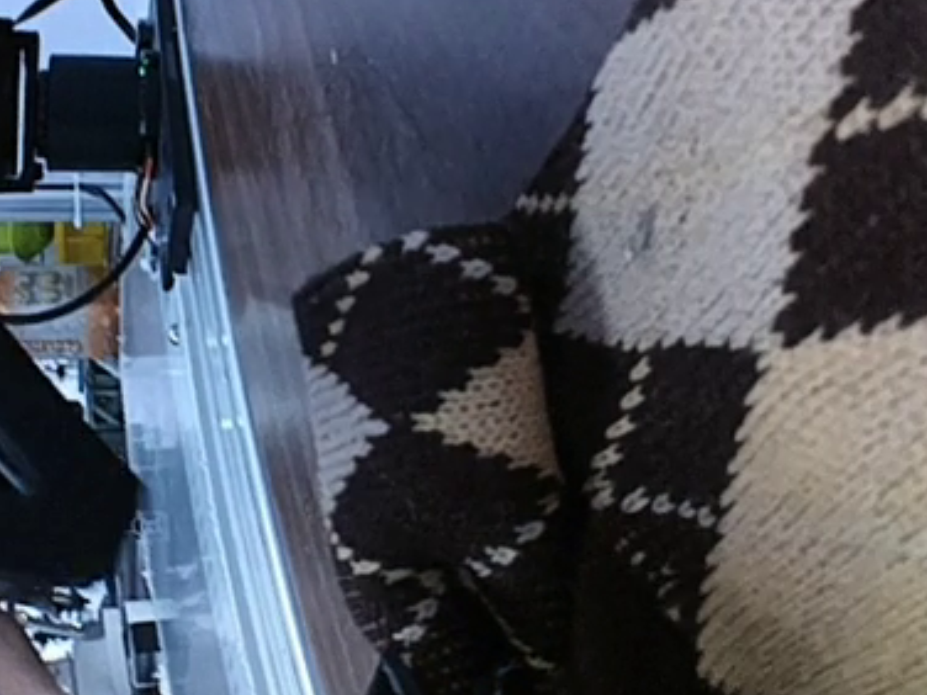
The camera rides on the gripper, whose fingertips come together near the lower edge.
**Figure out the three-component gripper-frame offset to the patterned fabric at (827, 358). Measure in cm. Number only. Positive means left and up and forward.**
[-2.8, 5.4, -1.2]

